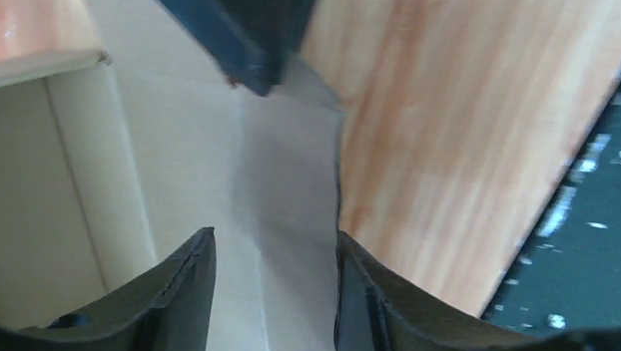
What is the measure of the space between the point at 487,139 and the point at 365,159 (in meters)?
0.04

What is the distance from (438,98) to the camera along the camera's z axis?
0.15 metres

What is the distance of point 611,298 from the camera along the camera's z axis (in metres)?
0.15

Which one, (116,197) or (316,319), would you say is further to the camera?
(116,197)

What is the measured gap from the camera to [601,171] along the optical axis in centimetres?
14.0

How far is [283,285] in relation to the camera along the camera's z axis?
0.658 feet

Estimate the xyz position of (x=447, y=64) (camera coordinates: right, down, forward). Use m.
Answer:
(0.044, -0.036, 0.144)

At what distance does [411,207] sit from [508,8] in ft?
0.24

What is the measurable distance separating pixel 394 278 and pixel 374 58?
0.08m

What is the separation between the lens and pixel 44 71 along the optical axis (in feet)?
0.58

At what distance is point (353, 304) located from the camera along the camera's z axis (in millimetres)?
106

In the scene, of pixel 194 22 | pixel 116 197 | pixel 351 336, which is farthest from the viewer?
pixel 116 197

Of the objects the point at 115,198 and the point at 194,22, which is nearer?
the point at 194,22

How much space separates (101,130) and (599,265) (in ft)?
0.71

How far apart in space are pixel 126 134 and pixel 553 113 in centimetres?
18.0

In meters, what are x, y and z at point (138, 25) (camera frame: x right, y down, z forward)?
(-0.072, -0.063, 0.176)

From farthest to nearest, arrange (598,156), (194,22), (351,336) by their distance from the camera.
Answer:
(598,156), (351,336), (194,22)

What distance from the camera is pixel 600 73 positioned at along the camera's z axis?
0.13m

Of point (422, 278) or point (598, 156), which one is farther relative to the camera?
point (422, 278)

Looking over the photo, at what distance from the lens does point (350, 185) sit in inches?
6.88

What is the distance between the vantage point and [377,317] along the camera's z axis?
8.5cm

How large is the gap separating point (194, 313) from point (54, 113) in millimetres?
153

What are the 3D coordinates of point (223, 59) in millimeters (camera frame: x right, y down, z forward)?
(-19, -26, 94)
